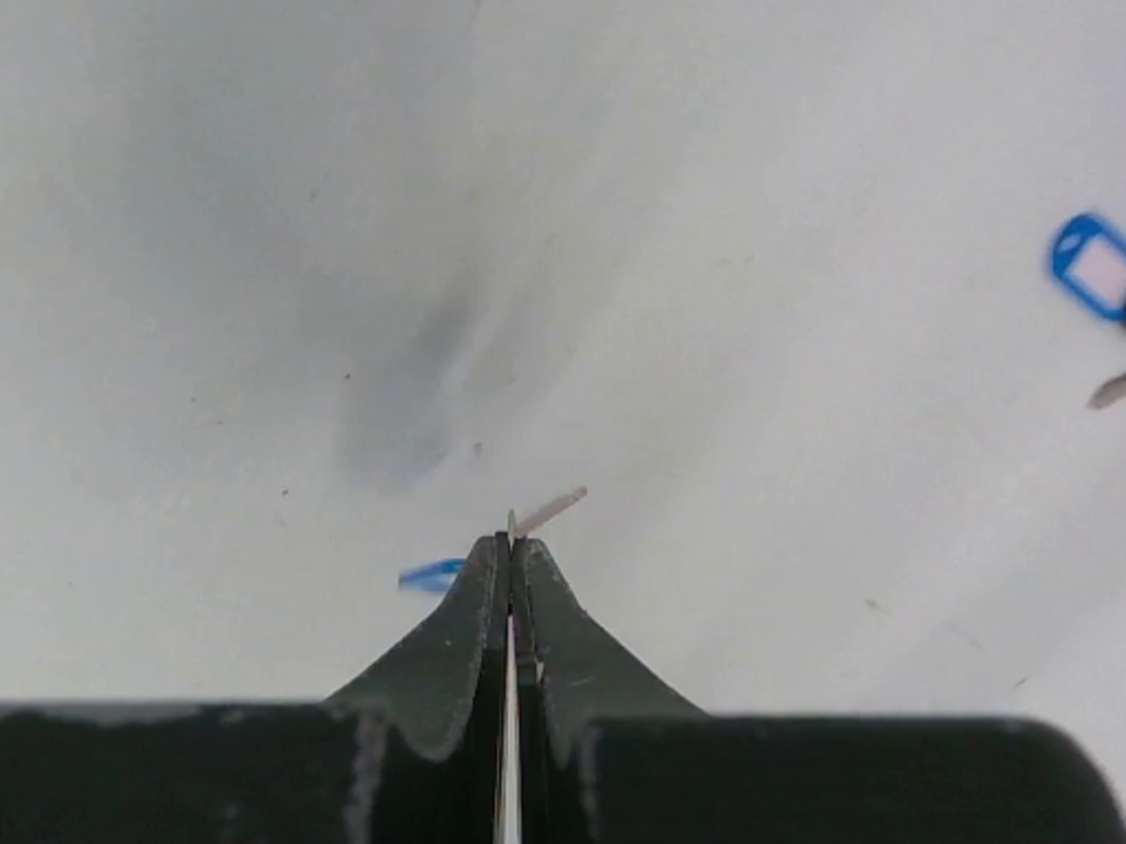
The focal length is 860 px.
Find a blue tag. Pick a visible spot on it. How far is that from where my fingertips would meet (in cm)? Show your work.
Where the fingertips would meet: pixel (510, 554), depth ≈ 14.9 cm
Blue tag: pixel (1096, 262), depth ≈ 27.5 cm
Forward = object depth - fingertip depth = 27.5 - 14.9 = 12.6 cm
Right of the fingertips ≈ 18.8 cm
Down from the fingertips ≈ -8.0 cm
Distance = √(forward² + right² + down²) = √(12.6² + 18.8² + (-8.0)²) = 24.0 cm
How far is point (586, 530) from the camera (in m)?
0.25
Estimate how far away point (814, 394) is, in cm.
25.8
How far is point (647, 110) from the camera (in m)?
0.21
